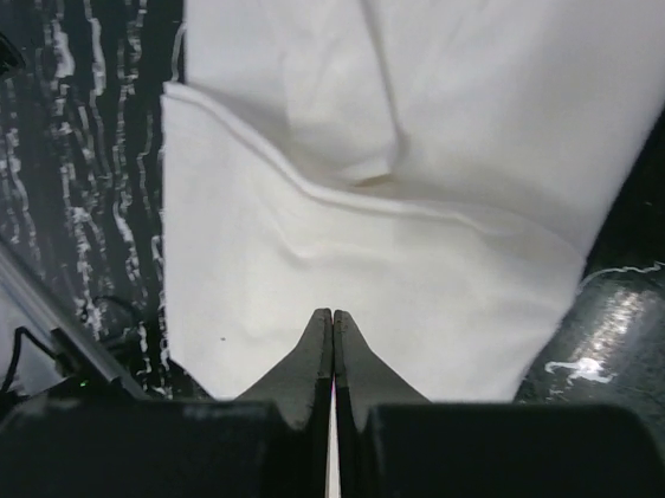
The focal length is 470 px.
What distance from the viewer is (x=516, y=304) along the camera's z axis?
0.564ft

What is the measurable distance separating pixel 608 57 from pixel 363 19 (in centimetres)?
8.9

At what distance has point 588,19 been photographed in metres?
0.140

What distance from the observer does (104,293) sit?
0.447 metres

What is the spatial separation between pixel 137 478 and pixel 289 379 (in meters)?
0.059

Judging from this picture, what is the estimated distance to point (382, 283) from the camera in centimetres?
20.7

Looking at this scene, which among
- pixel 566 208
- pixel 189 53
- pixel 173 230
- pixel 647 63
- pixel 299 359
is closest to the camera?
pixel 299 359

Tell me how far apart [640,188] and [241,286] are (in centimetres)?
20.2

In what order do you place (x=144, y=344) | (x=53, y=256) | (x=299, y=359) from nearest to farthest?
(x=299, y=359) < (x=144, y=344) < (x=53, y=256)

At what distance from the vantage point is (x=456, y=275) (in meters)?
0.183

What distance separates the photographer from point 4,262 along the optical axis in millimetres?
647

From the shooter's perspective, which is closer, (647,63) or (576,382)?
(647,63)

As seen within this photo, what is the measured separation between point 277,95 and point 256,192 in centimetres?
5.0

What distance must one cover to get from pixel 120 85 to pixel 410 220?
24.4 cm

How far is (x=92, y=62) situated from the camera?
334mm

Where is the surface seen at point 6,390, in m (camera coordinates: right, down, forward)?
(-0.342, 0.149, 0.483)

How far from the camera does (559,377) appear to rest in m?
0.180

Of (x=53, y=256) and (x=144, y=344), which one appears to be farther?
(x=53, y=256)

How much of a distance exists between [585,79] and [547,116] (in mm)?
15

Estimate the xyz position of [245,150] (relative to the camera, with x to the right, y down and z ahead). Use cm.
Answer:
(-4.5, -5.1, 24.1)

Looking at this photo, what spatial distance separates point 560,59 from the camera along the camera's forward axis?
148mm

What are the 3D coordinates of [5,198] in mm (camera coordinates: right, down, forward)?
(-394, -61, 558)
